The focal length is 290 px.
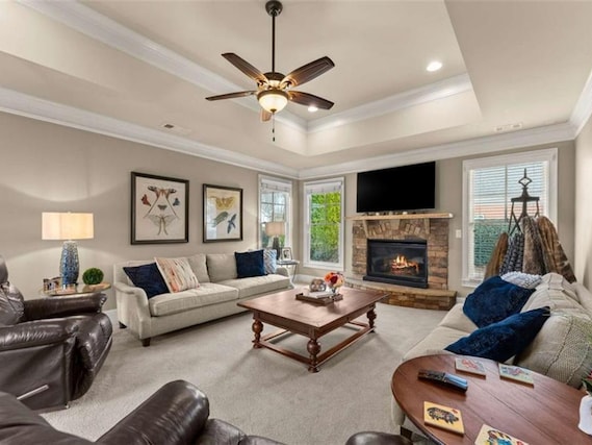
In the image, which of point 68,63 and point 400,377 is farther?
point 68,63

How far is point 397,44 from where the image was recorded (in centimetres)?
307

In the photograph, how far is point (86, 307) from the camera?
259cm

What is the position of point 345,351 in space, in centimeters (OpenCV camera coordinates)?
(50, 133, 304)

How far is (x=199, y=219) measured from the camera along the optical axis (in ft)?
15.7

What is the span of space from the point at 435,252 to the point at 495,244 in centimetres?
95

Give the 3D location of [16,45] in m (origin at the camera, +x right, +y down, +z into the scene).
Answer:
(-2.22, -1.40, 2.22)

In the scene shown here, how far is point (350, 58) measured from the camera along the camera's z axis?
131 inches

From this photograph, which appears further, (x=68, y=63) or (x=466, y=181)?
(x=466, y=181)

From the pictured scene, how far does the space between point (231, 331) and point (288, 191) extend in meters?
3.76

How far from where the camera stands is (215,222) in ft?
16.5

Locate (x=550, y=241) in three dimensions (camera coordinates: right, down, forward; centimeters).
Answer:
(285, 21, 343)

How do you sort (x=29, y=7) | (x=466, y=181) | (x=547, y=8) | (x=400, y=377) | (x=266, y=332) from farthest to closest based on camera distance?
(x=466, y=181) → (x=266, y=332) → (x=29, y=7) → (x=547, y=8) → (x=400, y=377)

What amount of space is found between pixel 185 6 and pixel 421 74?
2780 mm

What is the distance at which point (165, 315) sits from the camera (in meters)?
3.19

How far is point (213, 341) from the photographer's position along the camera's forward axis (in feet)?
10.6

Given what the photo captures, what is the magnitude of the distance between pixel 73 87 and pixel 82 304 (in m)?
2.08

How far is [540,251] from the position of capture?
11.3 ft

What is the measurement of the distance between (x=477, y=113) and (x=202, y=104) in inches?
133

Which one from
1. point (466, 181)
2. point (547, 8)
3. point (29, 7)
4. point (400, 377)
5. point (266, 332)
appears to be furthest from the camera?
point (466, 181)

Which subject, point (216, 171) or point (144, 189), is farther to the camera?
point (216, 171)

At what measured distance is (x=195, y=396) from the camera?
3.60 ft

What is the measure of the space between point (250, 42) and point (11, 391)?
134 inches
